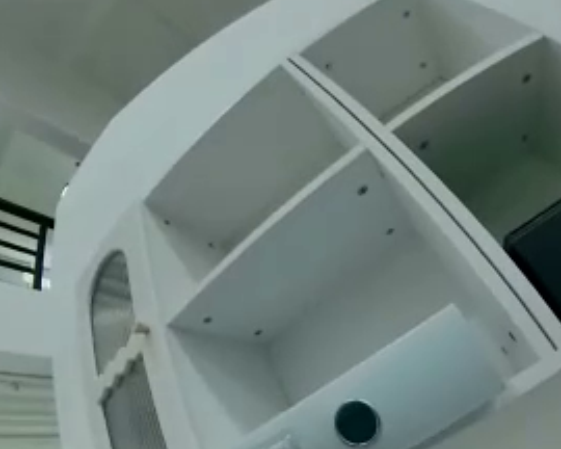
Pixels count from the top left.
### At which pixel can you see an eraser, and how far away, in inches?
Eraser not visible

